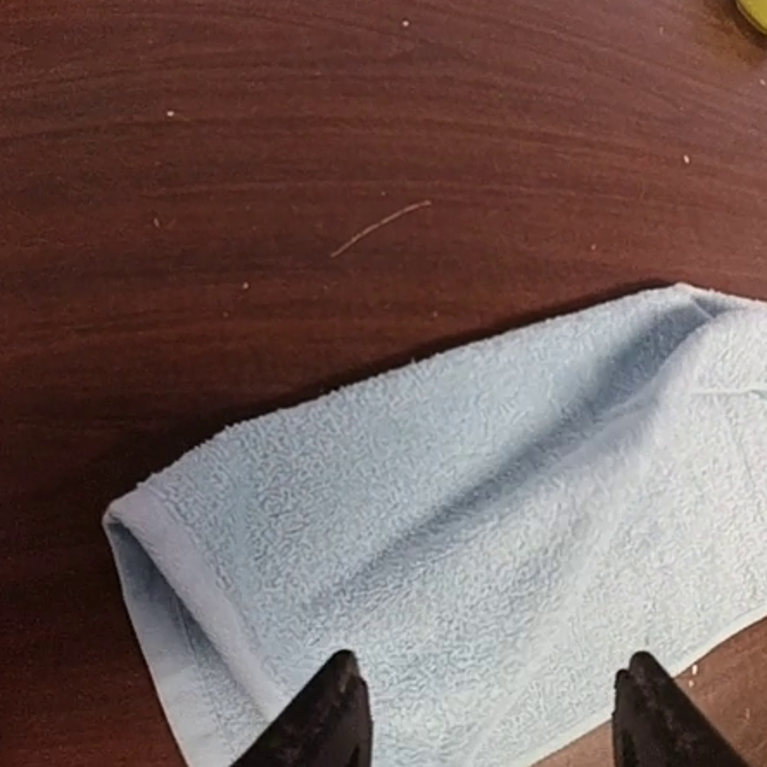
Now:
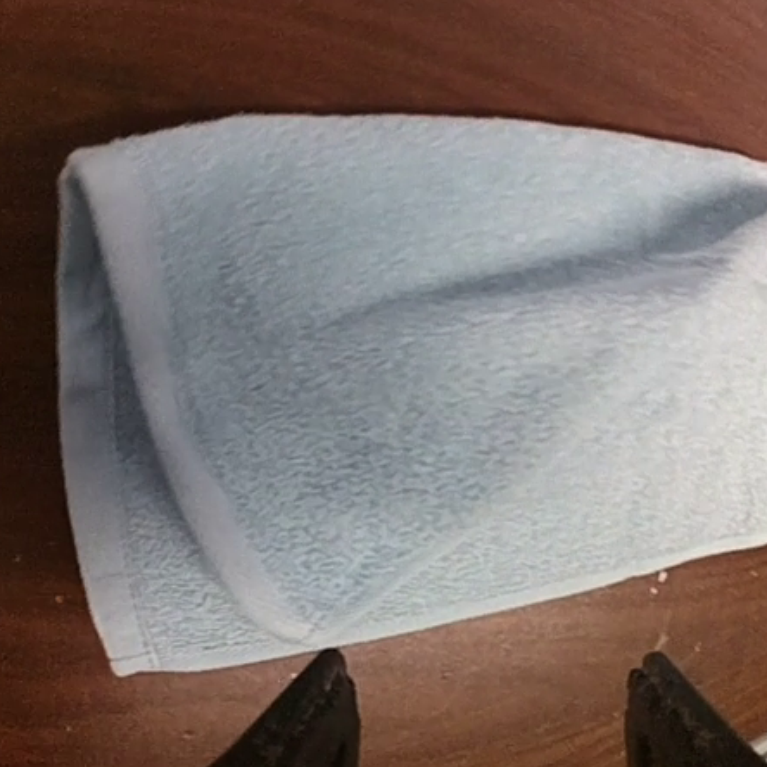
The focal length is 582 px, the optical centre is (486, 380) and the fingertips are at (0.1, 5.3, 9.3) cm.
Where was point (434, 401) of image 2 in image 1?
[458, 608]
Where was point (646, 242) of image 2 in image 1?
[591, 406]
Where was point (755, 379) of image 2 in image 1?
[723, 475]
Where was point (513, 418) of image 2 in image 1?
[526, 600]
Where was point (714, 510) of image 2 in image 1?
[721, 599]
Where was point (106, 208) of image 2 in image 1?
[159, 547]
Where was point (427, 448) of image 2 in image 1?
[464, 646]
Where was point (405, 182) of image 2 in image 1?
[380, 442]
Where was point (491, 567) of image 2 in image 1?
[544, 716]
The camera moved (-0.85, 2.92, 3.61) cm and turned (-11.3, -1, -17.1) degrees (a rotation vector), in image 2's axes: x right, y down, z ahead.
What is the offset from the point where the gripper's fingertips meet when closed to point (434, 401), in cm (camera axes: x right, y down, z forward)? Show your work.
Match in image 1: (458, 608)
Lens distortion: too large to triangulate
Estimated depth ≈ 16.9 cm
Right of the camera = (x − centre x) × depth / focal length = (434 − 486) × 16.9 / 582 = -1.5 cm
Down from the camera = (y − centre y) × depth / focal length = (401 − 380) × 16.9 / 582 = 0.6 cm
From the fingertips = (right, down, depth) − fingertips = (-1.5, 0.6, 16.9) − (0.1, 5.3, 9.3) = (-1.6, -4.7, 7.6) cm
Between the fingers? no
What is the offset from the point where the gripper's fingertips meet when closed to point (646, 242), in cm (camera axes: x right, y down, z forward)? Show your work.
Match in image 1: (591, 406)
Lens distortion: too large to triangulate
Estimated depth ≈ 20.5 cm
Right of the camera ≈ 5.9 cm
Down from the camera ≈ -5.1 cm
From the fingertips = (right, down, depth) − fingertips = (5.9, -5.1, 20.5) − (0.1, 5.3, 9.3) = (5.8, -10.4, 11.2) cm
Between the fingers? no
